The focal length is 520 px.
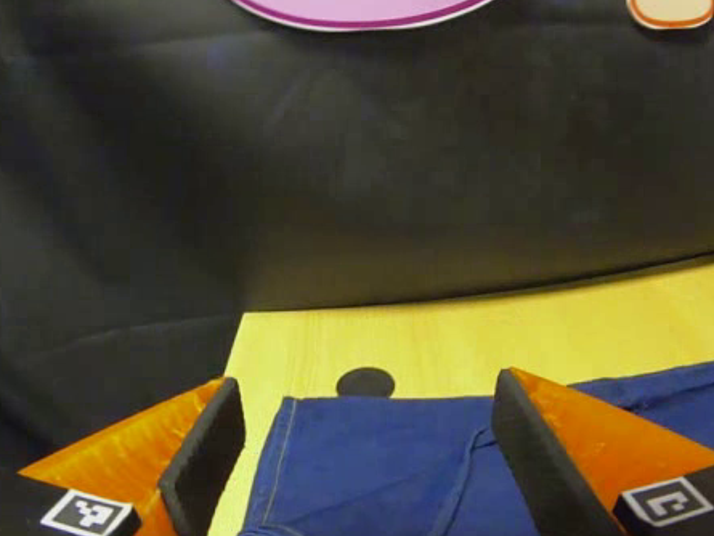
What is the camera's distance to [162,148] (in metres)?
0.41

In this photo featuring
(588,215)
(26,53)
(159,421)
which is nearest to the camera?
(159,421)

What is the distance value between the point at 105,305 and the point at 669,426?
1.892 feet

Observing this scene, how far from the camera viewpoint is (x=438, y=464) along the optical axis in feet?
1.21

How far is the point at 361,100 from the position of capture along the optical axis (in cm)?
39.4

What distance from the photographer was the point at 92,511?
0.244ft

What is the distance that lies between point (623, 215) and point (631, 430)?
45.2cm

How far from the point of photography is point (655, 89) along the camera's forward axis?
39.6 centimetres

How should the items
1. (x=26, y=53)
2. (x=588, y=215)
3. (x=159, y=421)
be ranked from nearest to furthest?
1. (x=159, y=421)
2. (x=26, y=53)
3. (x=588, y=215)

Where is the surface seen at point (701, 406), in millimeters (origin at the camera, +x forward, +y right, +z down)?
(359, 291, 154)

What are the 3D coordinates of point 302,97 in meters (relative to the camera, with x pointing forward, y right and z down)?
(0.390, -0.045, -0.155)

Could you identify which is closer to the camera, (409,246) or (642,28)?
(642,28)

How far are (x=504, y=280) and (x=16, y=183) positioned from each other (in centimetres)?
52.2

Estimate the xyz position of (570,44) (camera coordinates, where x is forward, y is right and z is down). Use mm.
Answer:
(365, 182, -205)

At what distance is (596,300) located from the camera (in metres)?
0.54

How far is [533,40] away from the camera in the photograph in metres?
0.36

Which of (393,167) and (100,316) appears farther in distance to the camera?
(100,316)

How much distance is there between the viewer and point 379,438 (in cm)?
40.2

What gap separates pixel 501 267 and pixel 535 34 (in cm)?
27.2

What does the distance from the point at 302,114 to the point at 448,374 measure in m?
0.30

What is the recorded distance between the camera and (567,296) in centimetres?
55.4

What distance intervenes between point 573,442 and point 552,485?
1.4cm
